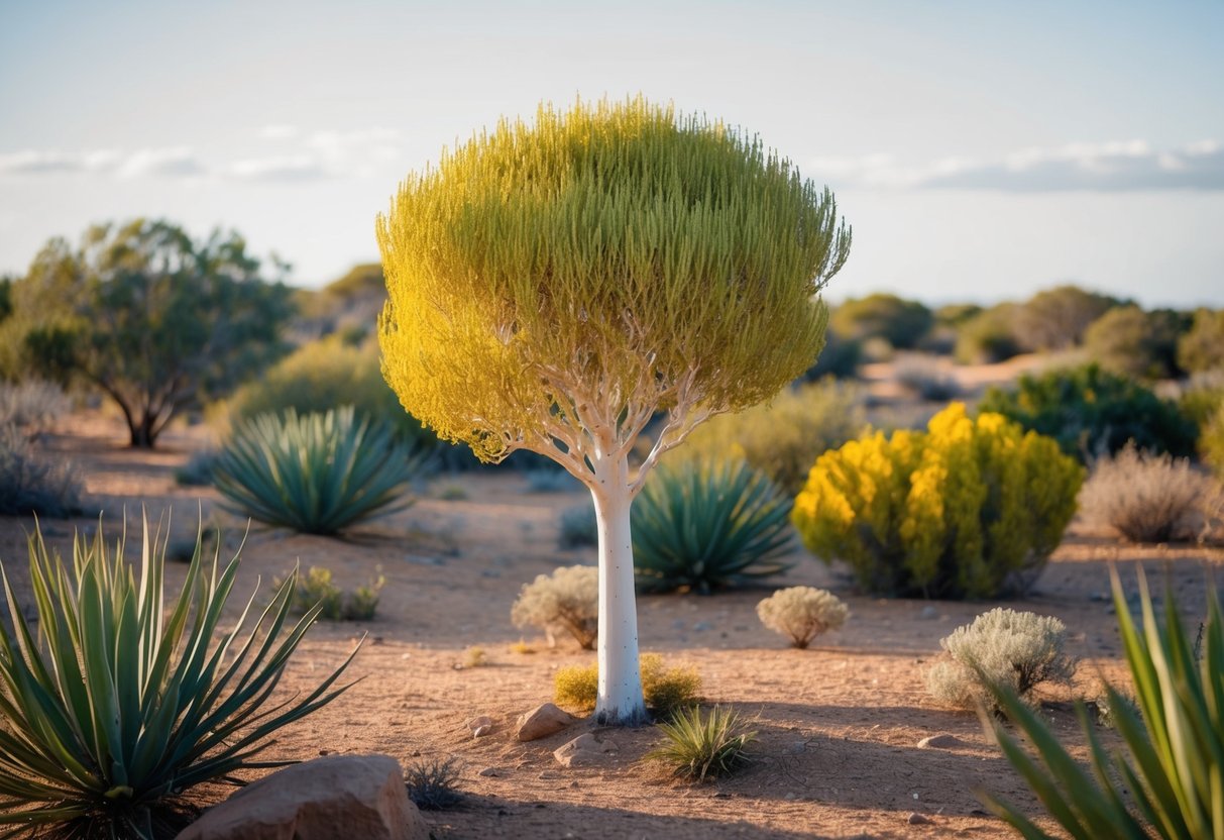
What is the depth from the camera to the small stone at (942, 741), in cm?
601.6
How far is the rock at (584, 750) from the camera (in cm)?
587.1
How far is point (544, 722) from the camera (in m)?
6.27
